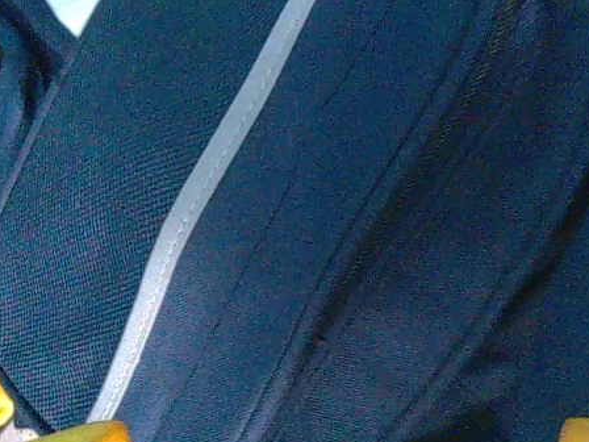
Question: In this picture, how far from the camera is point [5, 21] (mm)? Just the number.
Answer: 282

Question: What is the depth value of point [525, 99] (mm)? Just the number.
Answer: 138

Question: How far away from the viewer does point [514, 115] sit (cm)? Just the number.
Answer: 13.8

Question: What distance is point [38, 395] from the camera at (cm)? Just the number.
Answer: 20.4

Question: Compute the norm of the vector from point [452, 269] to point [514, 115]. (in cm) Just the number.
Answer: 4.5

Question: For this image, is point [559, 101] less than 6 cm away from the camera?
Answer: No.

